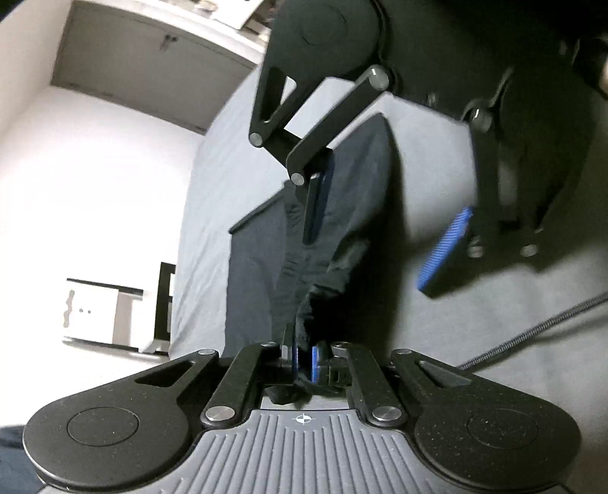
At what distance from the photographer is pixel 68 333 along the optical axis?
1.06m

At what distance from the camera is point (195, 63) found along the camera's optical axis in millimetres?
1990

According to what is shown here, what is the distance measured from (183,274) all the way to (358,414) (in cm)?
59.7

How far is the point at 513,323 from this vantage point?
0.12 metres

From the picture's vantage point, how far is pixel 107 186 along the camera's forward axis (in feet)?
5.32

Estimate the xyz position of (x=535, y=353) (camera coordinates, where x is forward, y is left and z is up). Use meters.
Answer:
(0.111, -0.127, -0.048)

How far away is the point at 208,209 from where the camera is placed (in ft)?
1.86

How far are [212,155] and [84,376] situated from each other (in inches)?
51.93

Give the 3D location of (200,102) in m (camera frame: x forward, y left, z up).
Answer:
(2.335, 1.011, 1.593)

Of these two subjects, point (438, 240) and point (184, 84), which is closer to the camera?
point (438, 240)

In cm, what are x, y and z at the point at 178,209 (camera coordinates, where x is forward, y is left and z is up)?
(196.6, 93.9, 41.4)

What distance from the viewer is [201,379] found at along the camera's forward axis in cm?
8.0

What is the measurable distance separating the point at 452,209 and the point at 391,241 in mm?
53

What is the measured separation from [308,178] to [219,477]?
142 mm

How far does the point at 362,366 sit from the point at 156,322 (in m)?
1.18

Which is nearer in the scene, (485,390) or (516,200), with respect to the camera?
(485,390)

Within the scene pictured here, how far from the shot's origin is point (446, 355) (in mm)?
155

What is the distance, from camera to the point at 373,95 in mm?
101

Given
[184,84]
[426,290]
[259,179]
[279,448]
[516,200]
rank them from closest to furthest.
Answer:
[279,448], [516,200], [426,290], [259,179], [184,84]

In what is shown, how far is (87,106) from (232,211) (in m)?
2.58

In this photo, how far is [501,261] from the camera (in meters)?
0.14

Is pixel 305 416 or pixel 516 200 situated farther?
pixel 516 200

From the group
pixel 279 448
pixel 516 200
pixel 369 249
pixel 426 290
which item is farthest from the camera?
pixel 369 249
